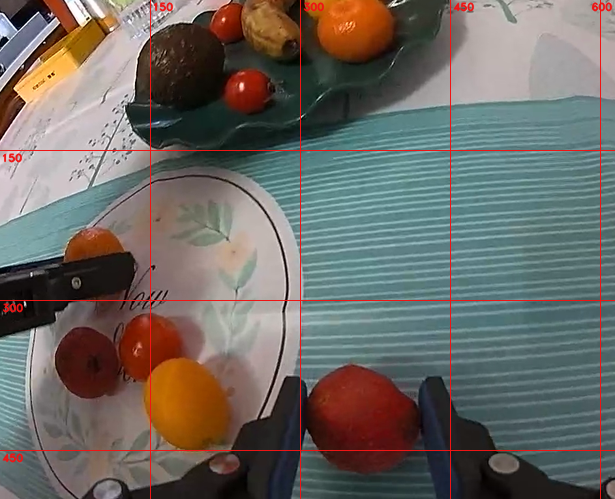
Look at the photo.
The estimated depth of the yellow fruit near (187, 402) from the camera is 13 cm.
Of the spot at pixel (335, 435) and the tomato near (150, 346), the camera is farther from the tomato near (150, 346).
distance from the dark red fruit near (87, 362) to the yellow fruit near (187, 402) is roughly 7 cm
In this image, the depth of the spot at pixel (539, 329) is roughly 12 cm.
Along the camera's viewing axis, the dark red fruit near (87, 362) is 16 cm out.
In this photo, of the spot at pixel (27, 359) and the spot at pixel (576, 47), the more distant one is the spot at pixel (27, 359).
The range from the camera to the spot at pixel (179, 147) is 26 cm.
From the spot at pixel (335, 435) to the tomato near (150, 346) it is 9 cm.
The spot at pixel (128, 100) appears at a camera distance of 34 cm.
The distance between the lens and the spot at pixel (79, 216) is 27 cm.
